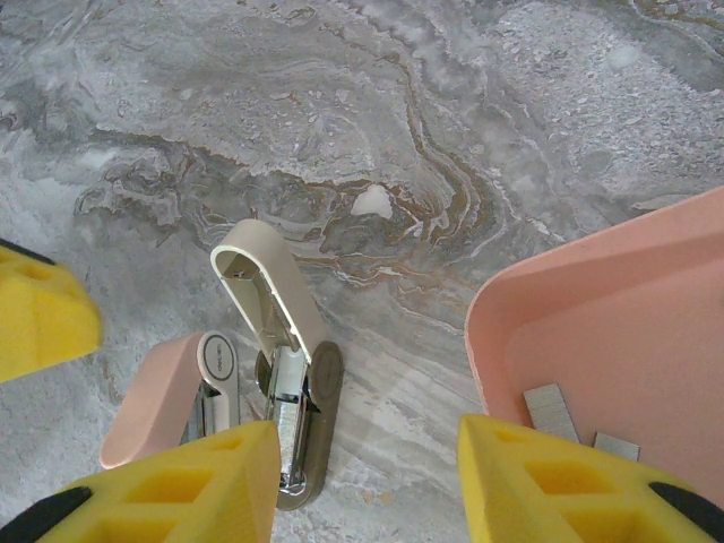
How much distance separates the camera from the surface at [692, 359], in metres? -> 0.142
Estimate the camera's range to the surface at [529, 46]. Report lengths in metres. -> 0.212
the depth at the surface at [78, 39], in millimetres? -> 396
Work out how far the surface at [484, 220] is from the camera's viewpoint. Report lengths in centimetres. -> 18.9
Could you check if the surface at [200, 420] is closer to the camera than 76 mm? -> No.
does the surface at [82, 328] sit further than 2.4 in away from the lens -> Yes.
